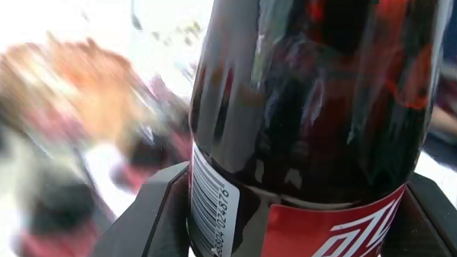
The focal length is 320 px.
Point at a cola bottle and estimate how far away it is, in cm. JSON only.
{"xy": [268, 239], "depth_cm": 6.1}
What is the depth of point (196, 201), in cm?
7.1
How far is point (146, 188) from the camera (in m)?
0.076
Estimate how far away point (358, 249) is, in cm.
6.5
